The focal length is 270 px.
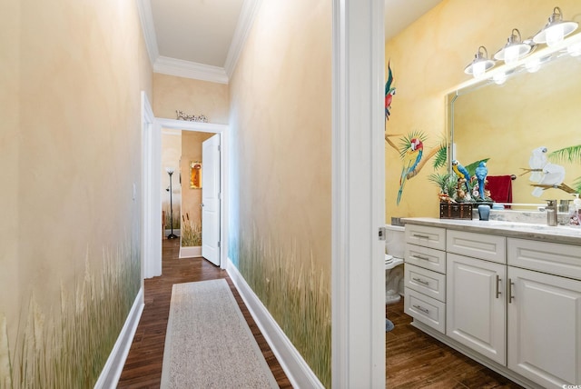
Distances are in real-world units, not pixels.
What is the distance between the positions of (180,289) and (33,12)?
9.38 ft

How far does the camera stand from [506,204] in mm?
2105

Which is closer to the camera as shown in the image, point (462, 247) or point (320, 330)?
point (320, 330)

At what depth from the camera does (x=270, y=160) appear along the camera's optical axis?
81.7 inches

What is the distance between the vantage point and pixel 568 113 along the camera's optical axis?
175 cm

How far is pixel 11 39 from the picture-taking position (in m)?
0.68

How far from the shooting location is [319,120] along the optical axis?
1.33m

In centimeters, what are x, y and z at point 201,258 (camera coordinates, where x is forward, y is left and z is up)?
(461, 152, -110)

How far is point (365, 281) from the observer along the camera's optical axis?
111 cm

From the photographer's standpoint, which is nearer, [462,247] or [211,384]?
[211,384]

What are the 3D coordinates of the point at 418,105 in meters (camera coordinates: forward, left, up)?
(2.79, -1.33, 0.92)

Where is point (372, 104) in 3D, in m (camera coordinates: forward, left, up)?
(1.12, -0.34, 0.37)

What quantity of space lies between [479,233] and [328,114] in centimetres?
127

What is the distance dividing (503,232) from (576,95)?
1.04m

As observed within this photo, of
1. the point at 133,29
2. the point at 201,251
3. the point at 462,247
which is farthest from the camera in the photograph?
the point at 201,251

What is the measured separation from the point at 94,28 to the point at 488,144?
2.79 m

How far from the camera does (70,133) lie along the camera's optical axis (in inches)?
41.1

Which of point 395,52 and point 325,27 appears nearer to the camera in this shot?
point 325,27

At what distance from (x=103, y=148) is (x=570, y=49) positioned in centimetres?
292

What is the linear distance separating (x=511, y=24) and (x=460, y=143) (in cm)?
92

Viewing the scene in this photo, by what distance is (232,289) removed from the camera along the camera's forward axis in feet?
10.1

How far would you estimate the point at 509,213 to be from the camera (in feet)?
6.76

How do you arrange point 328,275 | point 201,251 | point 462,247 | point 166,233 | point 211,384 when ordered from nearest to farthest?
point 328,275, point 211,384, point 462,247, point 201,251, point 166,233
